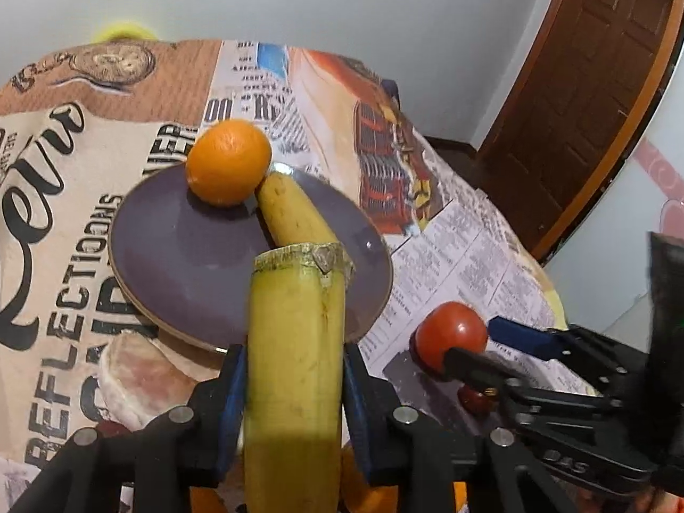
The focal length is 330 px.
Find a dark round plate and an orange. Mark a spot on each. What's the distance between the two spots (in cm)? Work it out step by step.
Dark round plate: at (183, 256), depth ~ 20.4 cm
Orange: at (228, 160), depth ~ 20.7 cm
Difference in the image plane ~ 7.0 cm
Depth difference = 20.7 - 20.4 = 0.3 cm
Distance = sqrt(difference in the image plane**2 + depth difference**2) = sqrt(7.0**2 + 0.3**2) = 7.0 cm
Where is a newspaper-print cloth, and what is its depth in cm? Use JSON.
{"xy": [35, 326], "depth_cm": 14.7}
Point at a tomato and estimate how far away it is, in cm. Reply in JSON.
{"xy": [452, 324], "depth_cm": 18.1}
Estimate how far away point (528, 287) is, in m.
0.280
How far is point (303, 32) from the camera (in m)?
1.069
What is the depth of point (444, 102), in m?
1.600
